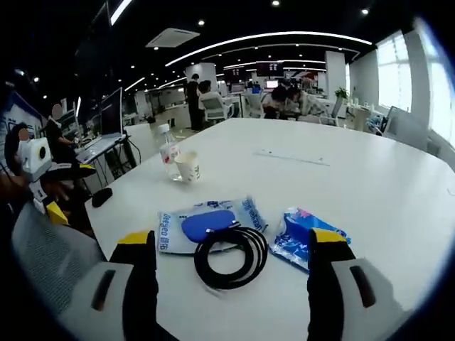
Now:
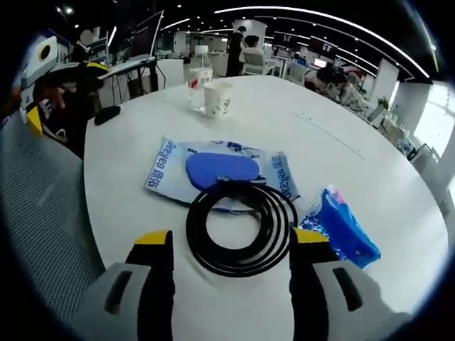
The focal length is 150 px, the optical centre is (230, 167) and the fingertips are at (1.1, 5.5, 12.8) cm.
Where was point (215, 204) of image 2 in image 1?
[210, 249]
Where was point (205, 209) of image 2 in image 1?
[205, 254]
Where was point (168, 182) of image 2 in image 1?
[173, 243]
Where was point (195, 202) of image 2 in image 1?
[196, 251]
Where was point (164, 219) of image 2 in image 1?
[178, 268]
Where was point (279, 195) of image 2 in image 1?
[251, 230]
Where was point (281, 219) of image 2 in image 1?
[258, 244]
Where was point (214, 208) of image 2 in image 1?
[210, 252]
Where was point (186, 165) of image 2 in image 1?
[182, 228]
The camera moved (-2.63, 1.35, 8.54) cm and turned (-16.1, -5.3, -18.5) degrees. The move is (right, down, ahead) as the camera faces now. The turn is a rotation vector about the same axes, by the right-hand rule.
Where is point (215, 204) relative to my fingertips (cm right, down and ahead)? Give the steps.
Match in image 1: (210, 249)
Lens distortion: too large to triangulate
Estimated depth ≈ 17.8 cm
Right of the camera ≈ -1.8 cm
Down from the camera ≈ 4.6 cm
Offset = (right, down, depth) - fingertips = (-1.8, 4.6, 17.8) - (1.1, 5.5, 12.8) = (-2.9, -0.9, 5.0) cm
Between the fingers? no
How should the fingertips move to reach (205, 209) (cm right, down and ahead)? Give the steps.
Match in image 1: (205, 254)
Lens distortion: too large to triangulate
Estimated depth ≈ 16.6 cm
Right of the camera ≈ -2.8 cm
Down from the camera ≈ 4.8 cm
Offset = (right, down, depth) - fingertips = (-2.8, 4.8, 16.6) - (1.1, 5.5, 12.8) = (-3.9, -0.7, 3.8) cm
Between the fingers? no
